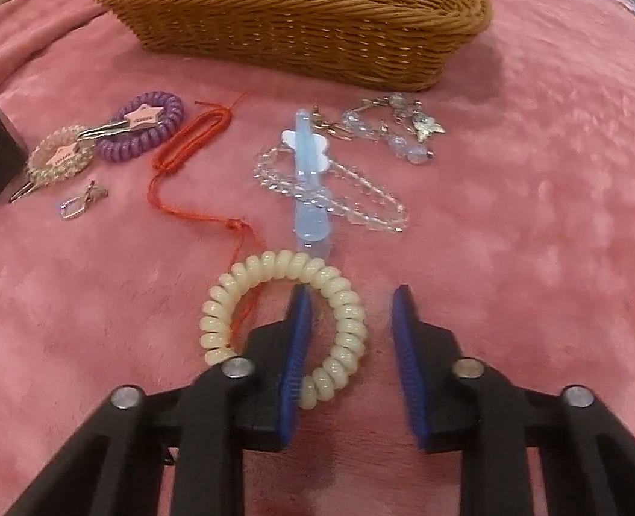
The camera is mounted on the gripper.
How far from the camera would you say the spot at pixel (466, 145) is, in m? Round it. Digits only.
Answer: 0.18
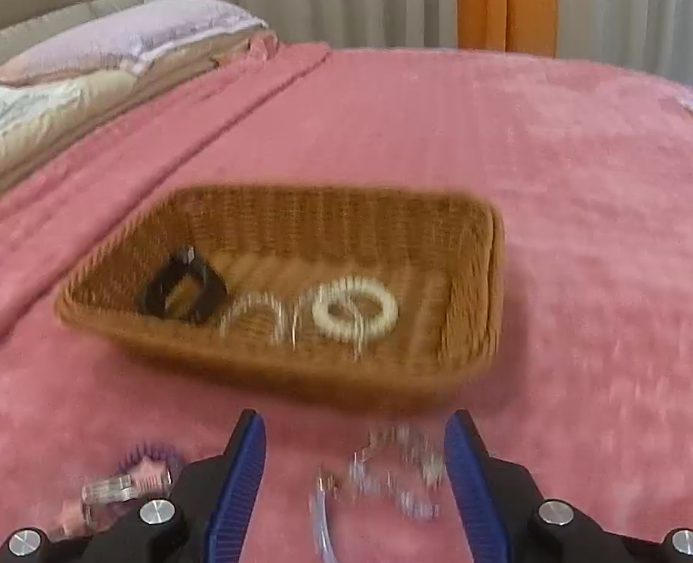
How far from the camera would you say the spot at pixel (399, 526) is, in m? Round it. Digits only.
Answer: 0.20
